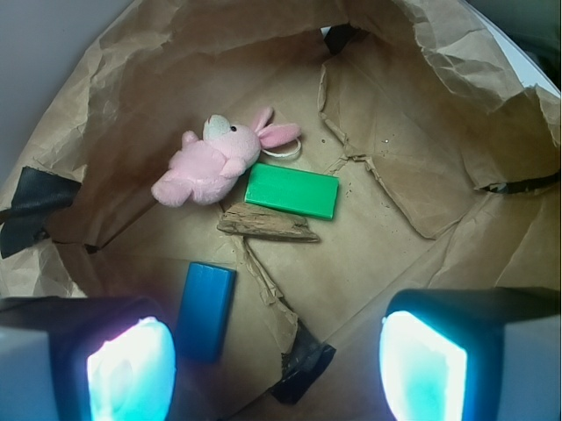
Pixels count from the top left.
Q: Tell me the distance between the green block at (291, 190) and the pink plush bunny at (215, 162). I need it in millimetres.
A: Close to 57 mm.
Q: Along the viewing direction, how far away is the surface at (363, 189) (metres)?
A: The depth is 0.218 m.
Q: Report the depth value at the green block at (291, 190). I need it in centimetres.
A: The green block at (291, 190) sits about 20.8 cm away.
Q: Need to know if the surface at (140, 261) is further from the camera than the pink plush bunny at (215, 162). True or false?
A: true
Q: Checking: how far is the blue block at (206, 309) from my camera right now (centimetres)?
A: Estimated at 19.8 cm.
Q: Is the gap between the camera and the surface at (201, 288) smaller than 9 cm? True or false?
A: false
